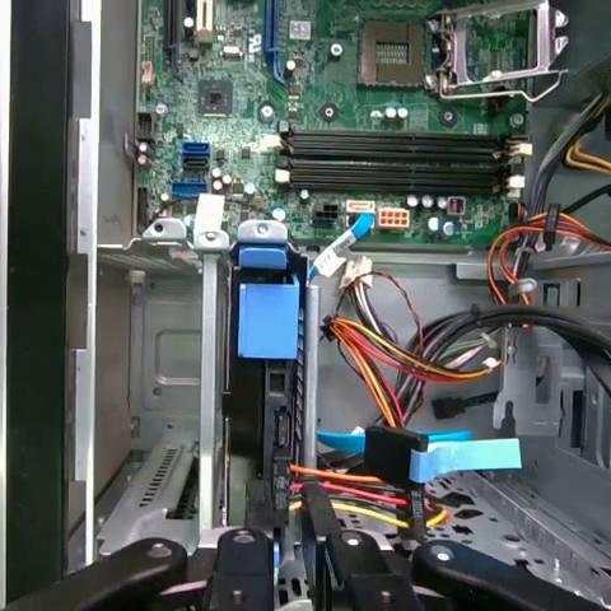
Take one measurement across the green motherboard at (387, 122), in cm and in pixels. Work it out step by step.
Physical size ≈ 24.4 cm
Endpoints: (139, 122), (526, 122)
Size in pixels = 526 - 139 = 387 px
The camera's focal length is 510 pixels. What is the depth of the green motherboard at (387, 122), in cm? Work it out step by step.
Depth = focal length · physical size / size in pixels = 510 · 24.4 / 387 = 32.2 cm
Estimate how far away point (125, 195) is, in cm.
30.4
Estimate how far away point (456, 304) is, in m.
0.33
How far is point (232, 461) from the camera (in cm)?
18.4
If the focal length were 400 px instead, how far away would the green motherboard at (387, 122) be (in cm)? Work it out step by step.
Depth = focal length · physical size / size in pixels = 400 · 24.4 / 387 = 25.2 cm
